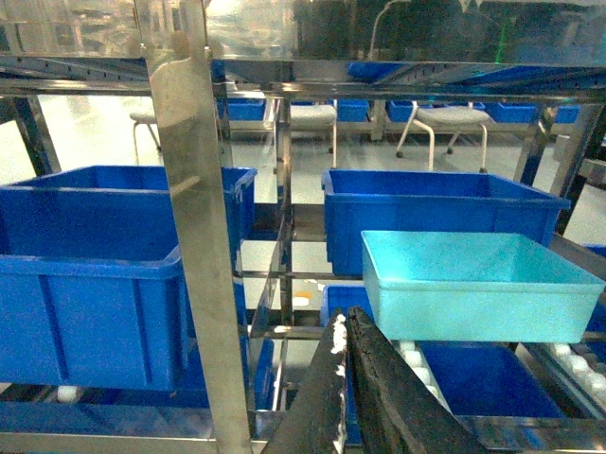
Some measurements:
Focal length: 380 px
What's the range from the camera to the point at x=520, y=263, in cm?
Its depth is about 73.6 centimeters.
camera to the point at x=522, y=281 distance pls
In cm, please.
It's roughly 73.0 centimeters from the lens.
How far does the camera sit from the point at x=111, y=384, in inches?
It's about 17.5 inches away.
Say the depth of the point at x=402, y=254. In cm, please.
75.6 centimeters.
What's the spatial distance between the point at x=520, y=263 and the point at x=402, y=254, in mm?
Looks like 225 millimeters.
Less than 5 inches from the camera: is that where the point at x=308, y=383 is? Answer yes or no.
yes
